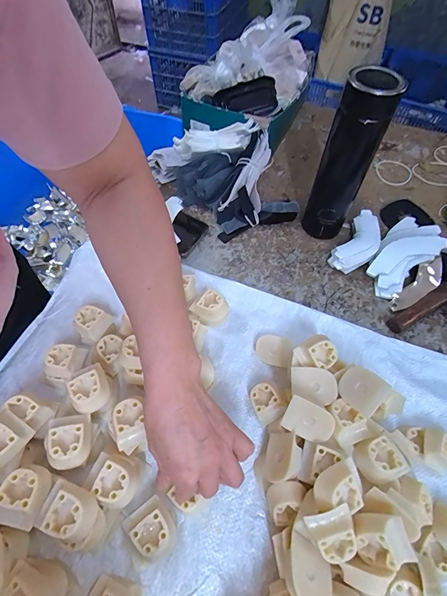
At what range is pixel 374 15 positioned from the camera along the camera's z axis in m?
1.457

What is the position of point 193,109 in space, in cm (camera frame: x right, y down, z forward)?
(-5.4, -33.5, 58.8)

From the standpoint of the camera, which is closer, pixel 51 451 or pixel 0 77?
pixel 0 77

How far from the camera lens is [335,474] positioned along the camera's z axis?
0.959ft

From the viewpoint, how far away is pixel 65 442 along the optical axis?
0.312 metres

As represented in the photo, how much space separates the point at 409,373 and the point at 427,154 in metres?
0.500

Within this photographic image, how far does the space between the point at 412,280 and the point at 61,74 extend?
48.8 centimetres

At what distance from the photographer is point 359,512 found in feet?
0.957

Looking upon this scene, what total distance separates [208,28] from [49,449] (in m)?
2.014

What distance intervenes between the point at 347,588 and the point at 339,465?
9.1 cm

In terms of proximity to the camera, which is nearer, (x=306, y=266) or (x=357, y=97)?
(x=357, y=97)

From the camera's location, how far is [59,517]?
0.277 metres

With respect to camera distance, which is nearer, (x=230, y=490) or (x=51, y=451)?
(x=51, y=451)

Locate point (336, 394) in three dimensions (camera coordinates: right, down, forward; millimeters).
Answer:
(118, 100, 343)

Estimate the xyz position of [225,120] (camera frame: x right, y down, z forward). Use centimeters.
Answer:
(0.3, -30.2, 56.3)

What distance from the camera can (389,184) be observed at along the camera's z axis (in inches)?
24.51

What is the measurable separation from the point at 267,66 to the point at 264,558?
687 mm

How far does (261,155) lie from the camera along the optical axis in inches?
20.87

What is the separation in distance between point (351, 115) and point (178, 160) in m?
0.304

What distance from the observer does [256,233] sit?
0.539 m

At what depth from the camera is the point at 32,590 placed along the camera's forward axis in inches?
10.21

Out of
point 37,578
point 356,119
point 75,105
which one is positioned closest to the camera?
point 75,105

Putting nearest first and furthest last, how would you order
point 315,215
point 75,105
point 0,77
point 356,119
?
point 0,77
point 75,105
point 356,119
point 315,215
